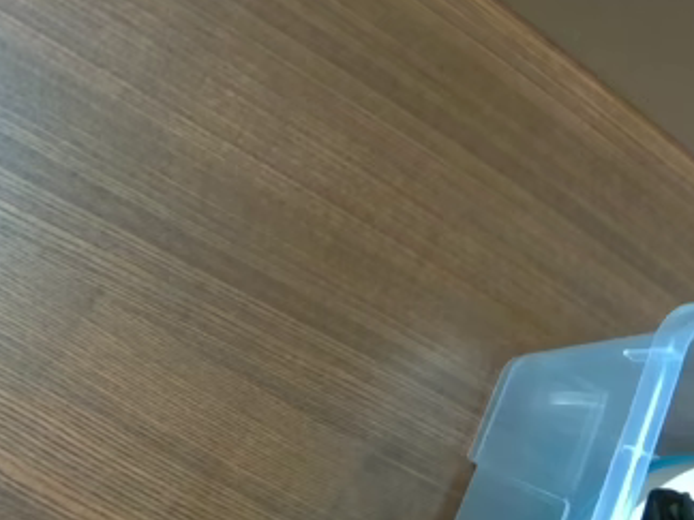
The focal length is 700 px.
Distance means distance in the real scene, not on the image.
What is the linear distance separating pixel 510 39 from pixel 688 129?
0.432ft

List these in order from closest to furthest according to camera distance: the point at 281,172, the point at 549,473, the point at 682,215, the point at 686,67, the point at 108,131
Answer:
the point at 549,473
the point at 108,131
the point at 281,172
the point at 686,67
the point at 682,215

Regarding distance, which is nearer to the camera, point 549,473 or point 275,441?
point 549,473

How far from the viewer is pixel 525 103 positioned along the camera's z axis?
0.44 meters

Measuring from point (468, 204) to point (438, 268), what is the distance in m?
0.04

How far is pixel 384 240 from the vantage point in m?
0.39

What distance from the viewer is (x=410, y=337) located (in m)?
0.39

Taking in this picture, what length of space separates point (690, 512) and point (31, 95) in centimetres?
33.9

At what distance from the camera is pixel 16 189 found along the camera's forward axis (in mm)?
328

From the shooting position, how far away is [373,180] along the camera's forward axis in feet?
1.30

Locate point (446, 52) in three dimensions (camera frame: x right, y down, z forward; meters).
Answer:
(0.059, -0.125, 0.425)

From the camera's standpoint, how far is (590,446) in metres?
0.30

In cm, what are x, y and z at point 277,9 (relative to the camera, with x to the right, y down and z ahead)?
(-3.9, -14.0, 39.0)

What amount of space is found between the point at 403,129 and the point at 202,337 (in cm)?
16.7

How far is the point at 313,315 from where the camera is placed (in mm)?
373

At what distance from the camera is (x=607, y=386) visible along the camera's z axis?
31.1cm

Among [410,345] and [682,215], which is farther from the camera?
[682,215]

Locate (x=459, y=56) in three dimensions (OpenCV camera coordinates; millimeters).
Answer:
(67, -123, 428)

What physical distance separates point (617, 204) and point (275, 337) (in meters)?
0.24

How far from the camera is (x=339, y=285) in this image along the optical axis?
0.38 metres

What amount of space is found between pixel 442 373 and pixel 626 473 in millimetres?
142

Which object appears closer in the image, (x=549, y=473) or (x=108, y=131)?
(x=549, y=473)

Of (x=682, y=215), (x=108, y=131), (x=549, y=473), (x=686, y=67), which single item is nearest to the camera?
(x=549, y=473)
